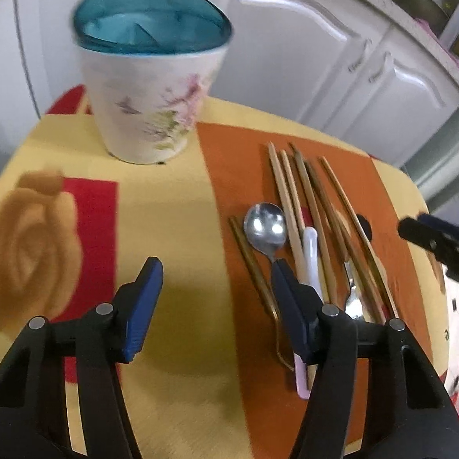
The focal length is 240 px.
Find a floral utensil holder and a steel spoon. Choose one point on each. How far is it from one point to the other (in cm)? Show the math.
Floral utensil holder: at (151, 107), depth ≈ 14.4 cm
Steel spoon: at (265, 226), depth ≈ 18.2 cm
Difference across the image ≈ 11.3 cm
Depth difference = 18.2 - 14.4 = 3.8 cm
Distance = √(difference across the image² + depth difference²) = √(11.3² + 3.8²) = 11.9 cm
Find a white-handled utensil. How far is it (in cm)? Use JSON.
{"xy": [311, 260], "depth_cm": 18.4}
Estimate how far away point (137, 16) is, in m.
0.15
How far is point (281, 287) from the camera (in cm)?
9.4
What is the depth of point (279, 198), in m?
0.22
